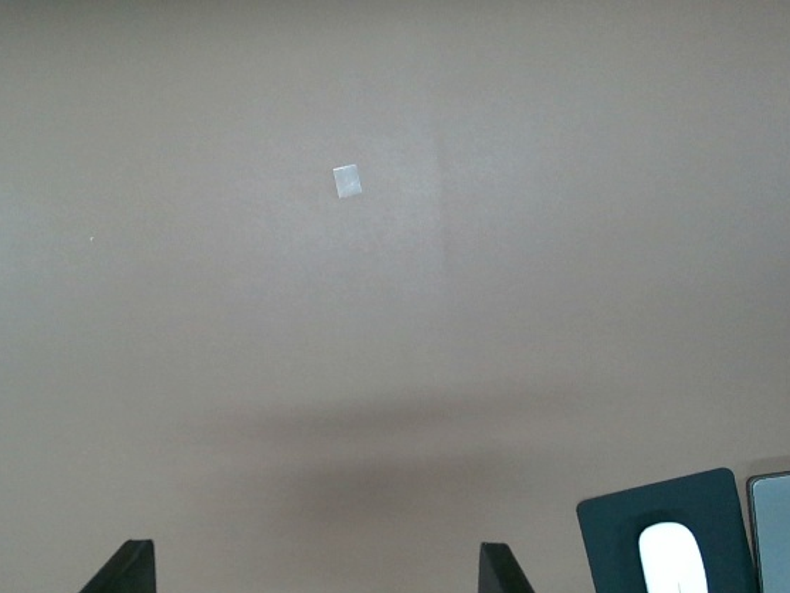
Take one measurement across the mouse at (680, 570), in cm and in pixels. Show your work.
True span ≈ 6.0 cm
Edge pixels: (644, 579), (702, 566)
Span in pixels = √((702 − 644)² + (579 − 566)²) = 59 px
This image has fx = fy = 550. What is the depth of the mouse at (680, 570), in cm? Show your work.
Distance from the camera = focal length × true span / span in pixels = 550 × 6.0 / 59 = 55.9 cm
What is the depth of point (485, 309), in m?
0.560
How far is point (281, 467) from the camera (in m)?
0.595
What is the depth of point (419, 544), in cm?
59.2
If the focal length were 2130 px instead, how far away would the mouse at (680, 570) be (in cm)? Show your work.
Distance from the camera = focal length × true span / span in pixels = 2130 × 6.0 / 59 = 216.6 cm
